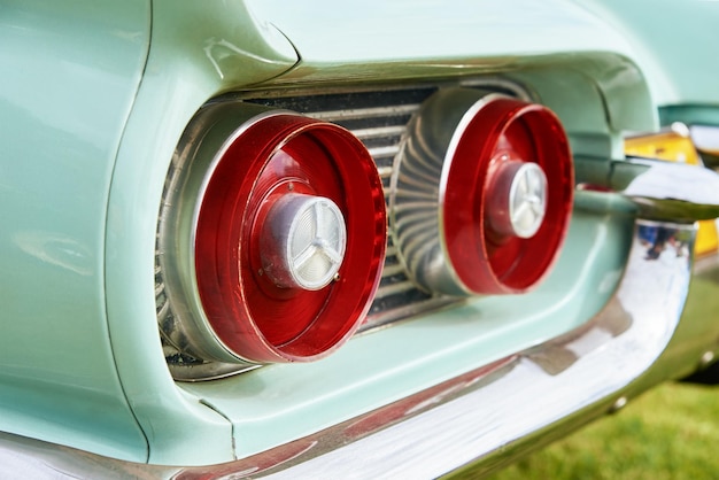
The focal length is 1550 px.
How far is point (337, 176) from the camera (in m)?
1.14
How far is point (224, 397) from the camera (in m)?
1.08
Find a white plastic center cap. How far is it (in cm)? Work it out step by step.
Position in the image: (303, 241)
Edge pixels: (298, 286), (310, 195)
Span in pixels = √((310 − 298)² + (286 − 195)²) = 92 px
Real span ≈ 6.2 cm
Depth = focal length × real span ÷ span in pixels = 1550 × 6.2 ÷ 92 = 104.5 cm
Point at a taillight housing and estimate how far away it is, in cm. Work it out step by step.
Position in the image: (271, 235)
Edge pixels: (267, 362), (273, 111)
Span in pixels = √((273 − 267)² + (362 − 111)²) = 251 px
Real span ≈ 17.0 cm
Depth = focal length × real span ÷ span in pixels = 1550 × 17.0 ÷ 251 = 105.0 cm
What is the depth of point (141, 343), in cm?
98.2
